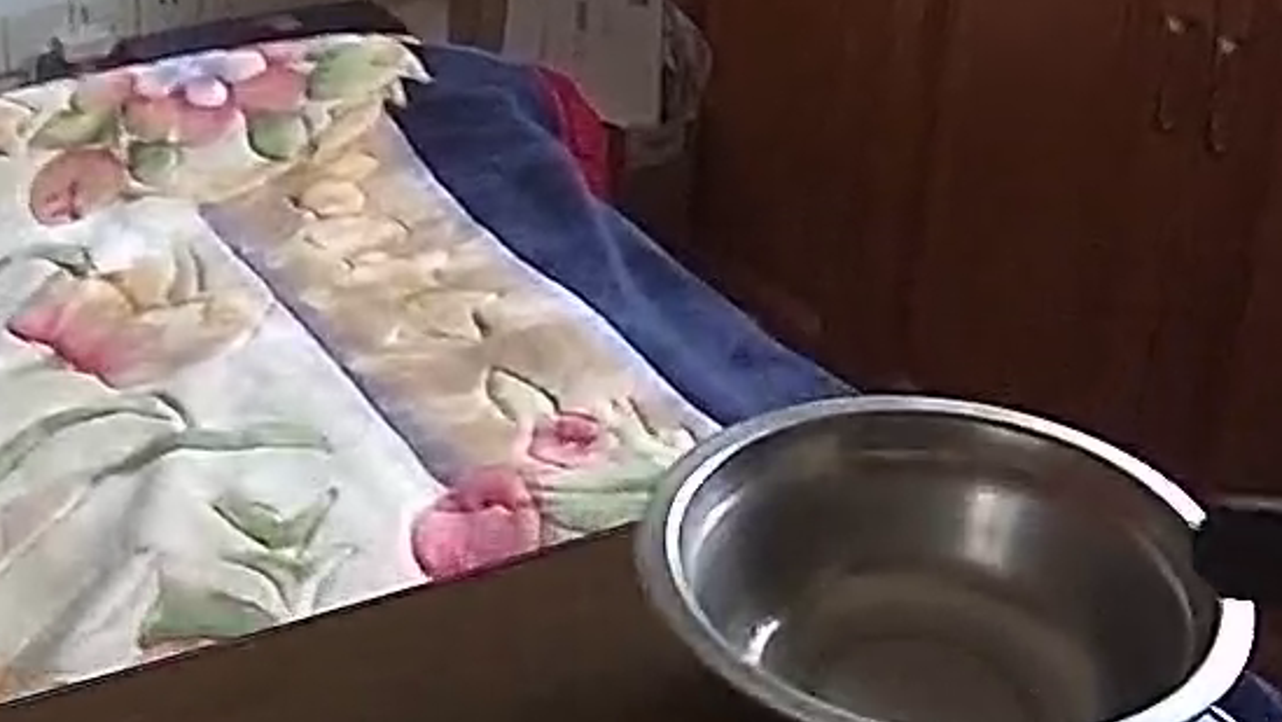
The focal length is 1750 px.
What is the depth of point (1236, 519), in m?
0.287
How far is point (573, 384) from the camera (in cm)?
102.5
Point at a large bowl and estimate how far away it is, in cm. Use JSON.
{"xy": [909, 580], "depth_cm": 40.6}
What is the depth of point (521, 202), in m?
1.228
